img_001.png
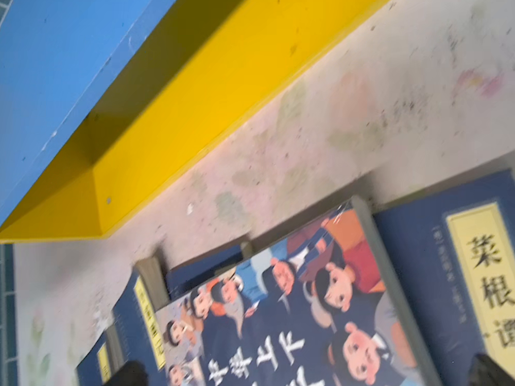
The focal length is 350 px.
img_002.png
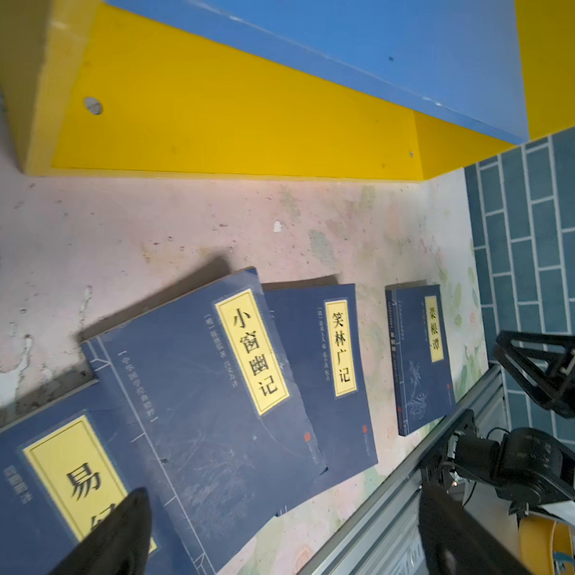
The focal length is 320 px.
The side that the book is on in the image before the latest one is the right.
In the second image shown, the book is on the right.
